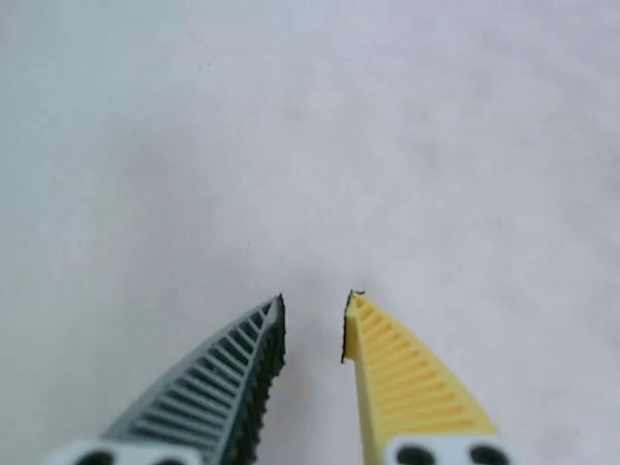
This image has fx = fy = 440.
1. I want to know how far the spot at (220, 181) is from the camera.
Around 195 millimeters
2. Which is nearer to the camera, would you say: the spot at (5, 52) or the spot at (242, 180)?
The spot at (242, 180)
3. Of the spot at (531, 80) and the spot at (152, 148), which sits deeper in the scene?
The spot at (152, 148)
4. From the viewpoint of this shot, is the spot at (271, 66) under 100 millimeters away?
No
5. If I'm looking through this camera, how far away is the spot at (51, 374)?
Around 189 millimeters
